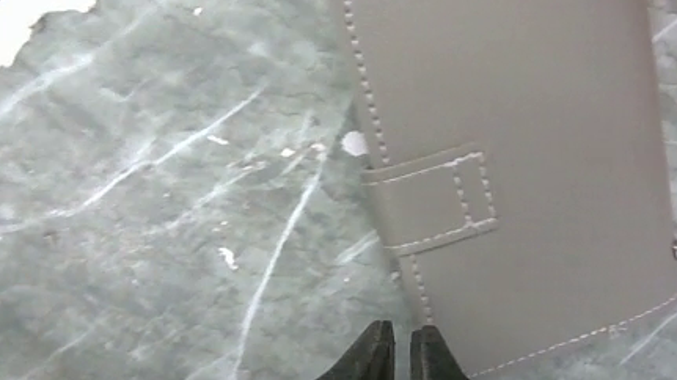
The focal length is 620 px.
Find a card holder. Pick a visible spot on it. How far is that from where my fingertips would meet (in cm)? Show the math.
Where the fingertips would meet: pixel (413, 332), depth ~ 14.9 cm
Card holder: pixel (500, 51), depth ~ 15.4 cm
Ahead = object depth - fingertip depth = 15.4 - 14.9 = 0.5 cm
Right of the fingertips ~ 2.2 cm
Down from the fingertips ~ -7.0 cm
Straight-line distance = sqrt(ahead**2 + right**2 + down**2) = sqrt(0.5**2 + 2.2**2 + (-7.0)**2) = 7.4 cm
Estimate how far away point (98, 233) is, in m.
0.162
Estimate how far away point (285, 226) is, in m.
0.169
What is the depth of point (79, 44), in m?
0.149
